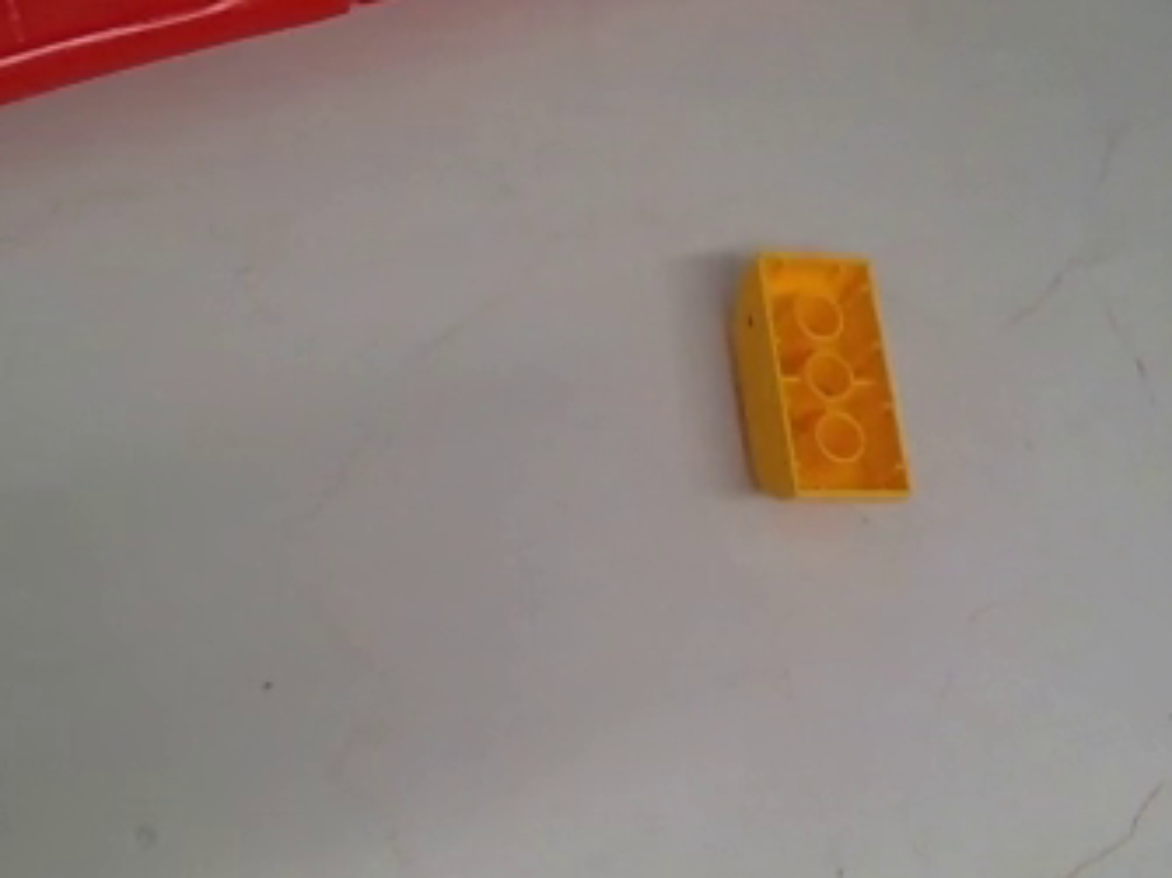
> Toward which side of the image, left or right, must the yellow-orange lego located at (809, 330) move to be horizontally centred?
Left
> In the robot's view, is the yellow-orange lego located at (809, 330) narrower than 1.5 cm? (yes/no)
No
